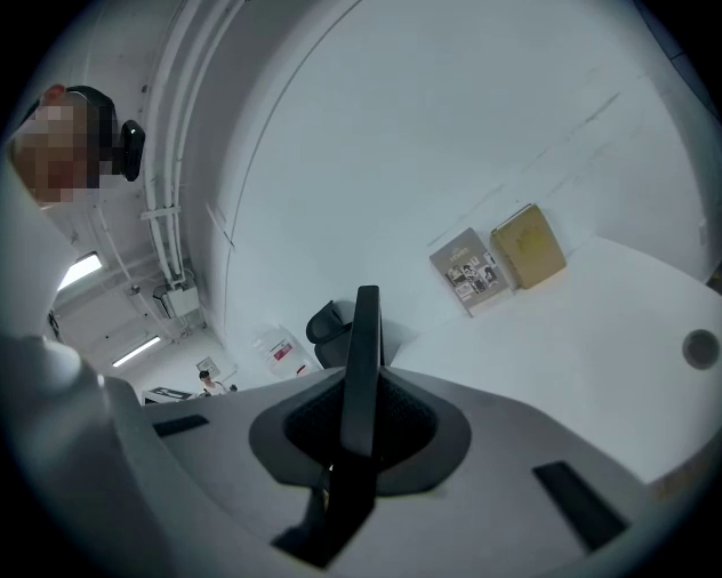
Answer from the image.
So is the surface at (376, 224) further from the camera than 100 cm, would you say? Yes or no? no
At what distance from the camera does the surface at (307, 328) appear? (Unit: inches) 41.2 in
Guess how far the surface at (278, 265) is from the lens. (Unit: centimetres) 113.2 cm
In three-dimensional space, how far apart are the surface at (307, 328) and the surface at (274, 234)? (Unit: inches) 25.2 in
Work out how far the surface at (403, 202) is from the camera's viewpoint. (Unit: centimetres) 58.3 cm
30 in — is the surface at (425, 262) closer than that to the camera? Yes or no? yes
